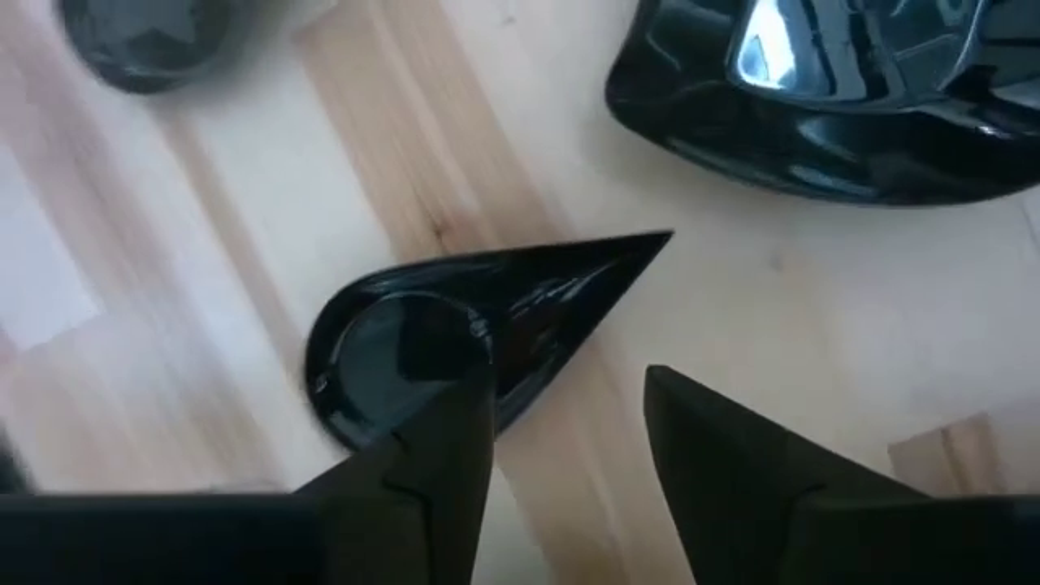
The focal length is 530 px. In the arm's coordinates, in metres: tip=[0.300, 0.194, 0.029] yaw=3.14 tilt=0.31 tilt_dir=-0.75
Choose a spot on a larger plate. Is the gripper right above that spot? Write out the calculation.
Larger plate: pixel (845, 98)
Spot straight below the gripper: (585, 351)
Error right in the picture ≈ 0.048 m
Error up in the picture ≈ 0.056 m
Picture right, in the arm's axes = (cos(yaw), sin(yaw)) = (cos(3.14), sin(3.14)) = (-1.000, 0.002)
Picture up, in the arm's axes = (-sin(yaw), cos(yaw)) = (-0.002, -1.000)
Move = error right × picture right + error up × picture up = 0.048 × (-1.000, 0.002) + 0.056 × (-0.002, -1.000) = (-0.048, -0.056) m
New position = tip + move = (0.300, 0.194) + (-0.048, -0.056) = (0.252, 0.138) m
Length of the move = √((-0.048)² + (-0.056)²) = 0.074 m
Lined up (within 0.02 m)? 0.074 ≥ 0.02, so no
